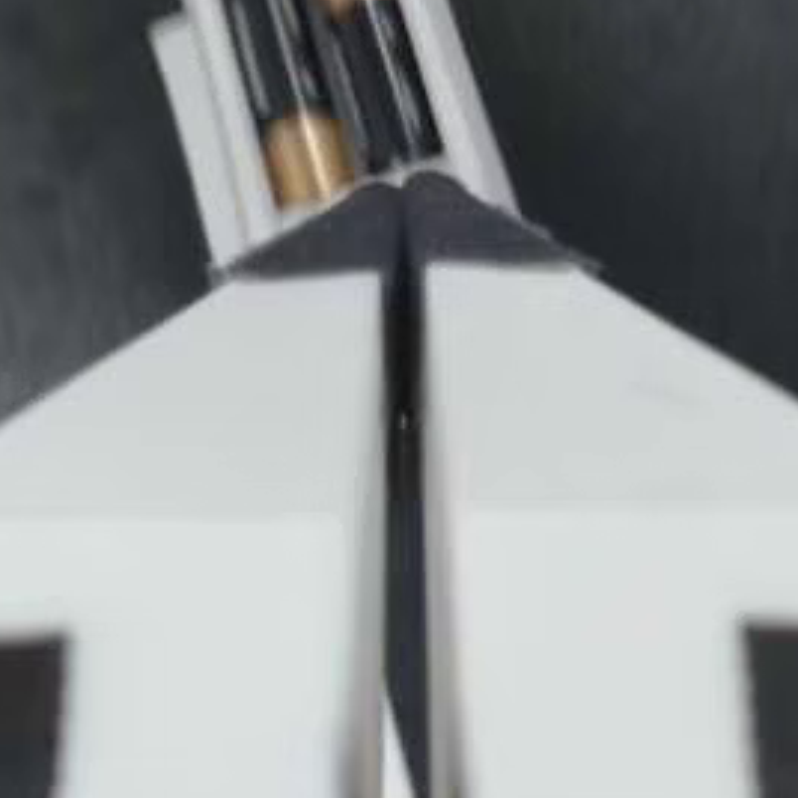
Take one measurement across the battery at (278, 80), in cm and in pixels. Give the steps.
True span ~ 1.3 cm
Edge pixels: (248, 89), (320, 70)
Apparent span = sqrt((320 - 248)**2 + (89 - 70)**2) = 74 px
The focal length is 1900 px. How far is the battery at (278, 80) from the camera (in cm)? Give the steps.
Distance = focal length * true span / apparent span = 1900 * 1.3 / 74 = 33.4 cm
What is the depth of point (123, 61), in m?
0.36
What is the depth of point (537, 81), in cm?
34.4
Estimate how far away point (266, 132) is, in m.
0.32
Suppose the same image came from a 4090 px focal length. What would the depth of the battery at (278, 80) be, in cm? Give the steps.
Distance = focal length * true span / apparent span = 4090 * 1.3 / 74 = 71.9 cm
